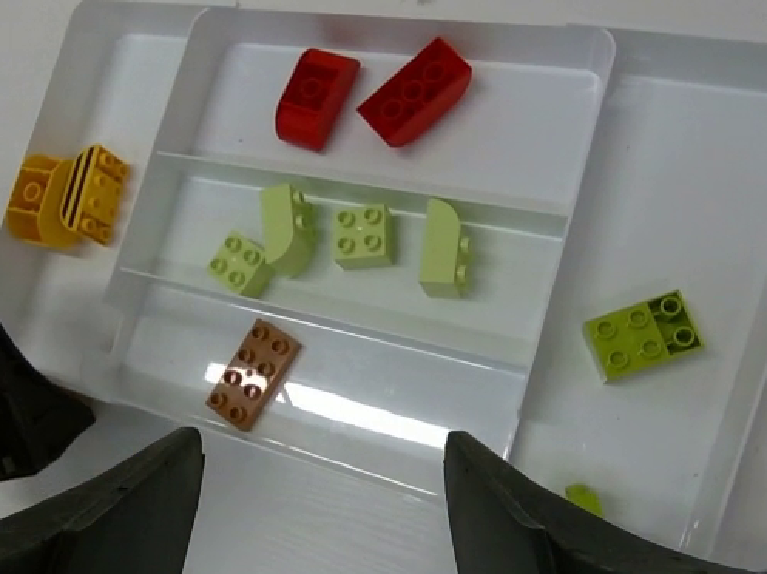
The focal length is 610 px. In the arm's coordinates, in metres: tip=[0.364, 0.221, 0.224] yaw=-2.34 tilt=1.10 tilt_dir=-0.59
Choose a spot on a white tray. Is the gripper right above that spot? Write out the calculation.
White tray: at (560, 39)
Going straight down, the gripper lands at: (453, 470)
Error right in the image ≈ 0.071 m
Error up in the image ≈ 0.230 m
Image right, in the arm's axes = (cos(yaw), sin(yaw)) = (cos(-2.34), sin(-2.34)) = (-0.696, -0.718)
Image up, in the arm's axes = (-sin(yaw), cos(yaw)) = (0.718, -0.696)
Move = error right × image right + error up × image up = 0.071 × (-0.696, -0.718) + 0.230 × (0.718, -0.696) = (0.116, -0.211) m
Target = tip + move = (0.364, 0.221) + (0.116, -0.211) = (0.480, 0.010) m
Distance to move = √(0.116² + (-0.211)²) = 0.241 m
Lined up (within 0.02 m)? 0.241 ≥ 0.02, so no
